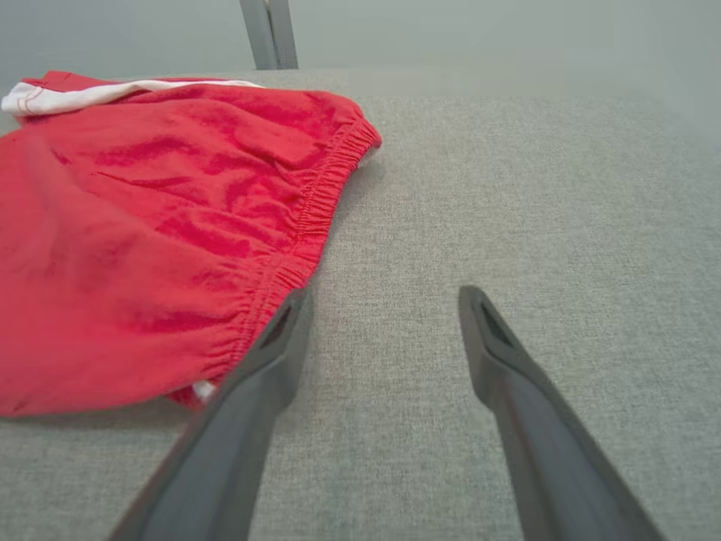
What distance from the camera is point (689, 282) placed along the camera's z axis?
7.19 inches

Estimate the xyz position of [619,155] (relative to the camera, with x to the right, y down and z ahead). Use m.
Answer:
(0.188, -0.084, 0.258)

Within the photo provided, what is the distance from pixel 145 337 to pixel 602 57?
819 millimetres

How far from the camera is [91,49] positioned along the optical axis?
618 mm

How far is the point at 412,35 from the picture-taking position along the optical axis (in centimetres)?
61.2

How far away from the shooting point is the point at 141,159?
22.2 centimetres

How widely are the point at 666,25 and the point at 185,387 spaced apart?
876 millimetres

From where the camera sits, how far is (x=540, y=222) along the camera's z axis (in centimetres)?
21.2

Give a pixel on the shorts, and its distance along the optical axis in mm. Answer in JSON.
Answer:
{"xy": [116, 247], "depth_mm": 167}

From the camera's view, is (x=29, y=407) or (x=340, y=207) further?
(x=340, y=207)

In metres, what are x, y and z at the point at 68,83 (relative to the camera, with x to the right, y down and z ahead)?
(-0.236, -0.151, 0.297)

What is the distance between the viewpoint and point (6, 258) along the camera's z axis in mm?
186

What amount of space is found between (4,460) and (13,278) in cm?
8.4

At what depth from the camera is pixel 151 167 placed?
216 millimetres

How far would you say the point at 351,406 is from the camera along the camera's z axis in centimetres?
15.2

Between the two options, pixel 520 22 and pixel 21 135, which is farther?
pixel 520 22

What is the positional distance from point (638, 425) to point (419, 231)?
13.2 centimetres

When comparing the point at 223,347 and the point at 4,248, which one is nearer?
the point at 223,347
